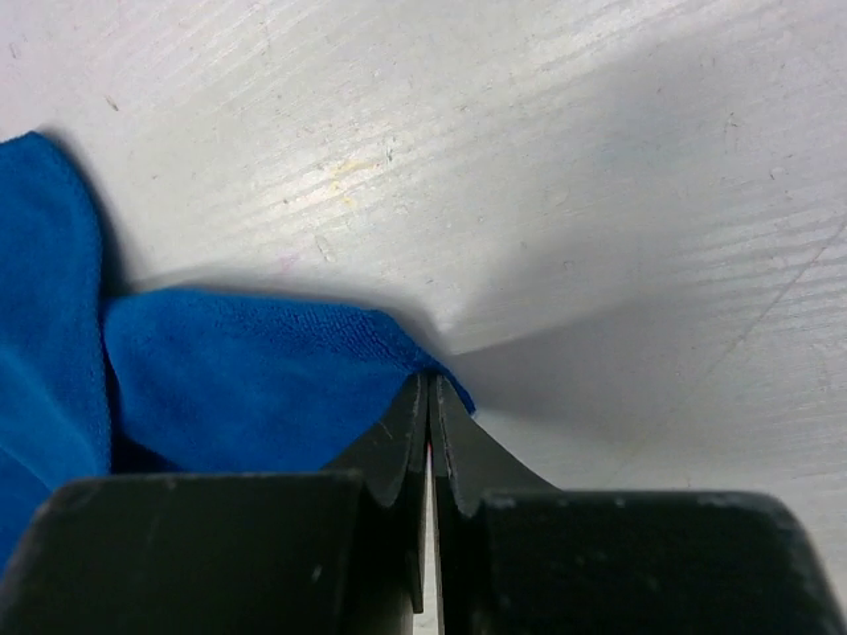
In camera coordinates, the blue cloth @ (x=228, y=382) has a depth of 16.7 centimeters.
Seen from the wrist camera, the blue cloth @ (x=228, y=382) is offset from the fingertips by 6.5 centimeters to the left.
